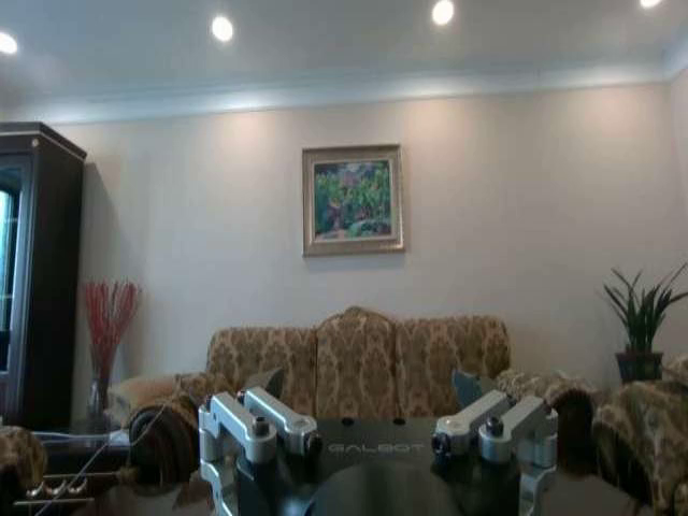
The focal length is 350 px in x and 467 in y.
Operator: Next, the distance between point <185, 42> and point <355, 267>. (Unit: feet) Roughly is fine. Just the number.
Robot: 6
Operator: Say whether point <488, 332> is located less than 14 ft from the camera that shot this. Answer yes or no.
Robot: yes
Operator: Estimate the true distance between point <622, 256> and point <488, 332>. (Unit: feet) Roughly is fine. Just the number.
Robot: 4
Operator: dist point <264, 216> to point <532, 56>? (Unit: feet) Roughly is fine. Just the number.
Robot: 8
